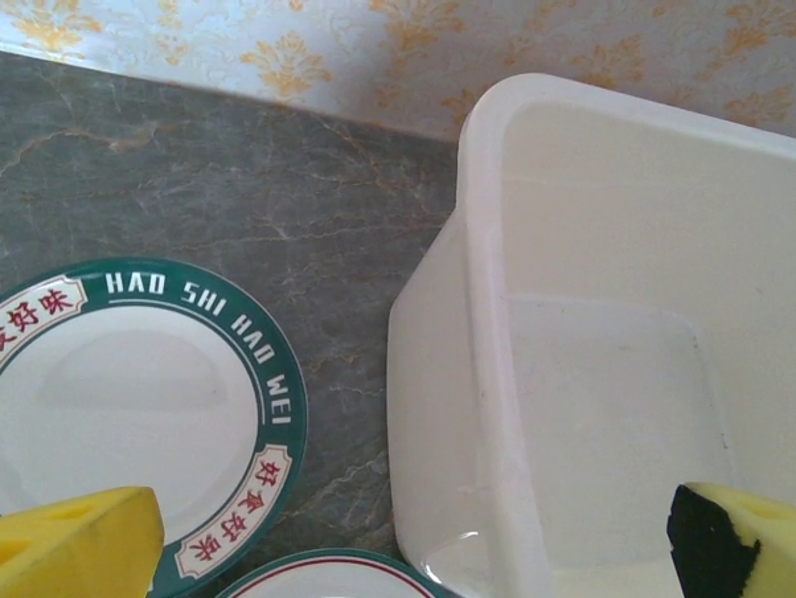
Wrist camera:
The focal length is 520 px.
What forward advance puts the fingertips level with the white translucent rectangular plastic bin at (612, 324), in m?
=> Around 0.298m to go.
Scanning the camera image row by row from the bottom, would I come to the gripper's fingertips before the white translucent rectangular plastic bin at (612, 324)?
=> Yes.
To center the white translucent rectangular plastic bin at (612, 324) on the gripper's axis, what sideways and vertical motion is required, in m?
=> Move the gripper 0.158m to the right and 0.110m down.
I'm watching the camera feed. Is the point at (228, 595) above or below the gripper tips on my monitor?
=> The point at (228, 595) appears below the gripper tips in the camera image.
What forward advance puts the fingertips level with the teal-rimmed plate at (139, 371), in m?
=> Around 0.172m to go.
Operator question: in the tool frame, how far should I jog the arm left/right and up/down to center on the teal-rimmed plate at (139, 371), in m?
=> The in-plane displacement from the gripper axis to the teal-rimmed plate at (139, 371) amounts to 0.150m to the left and 0.078m down.
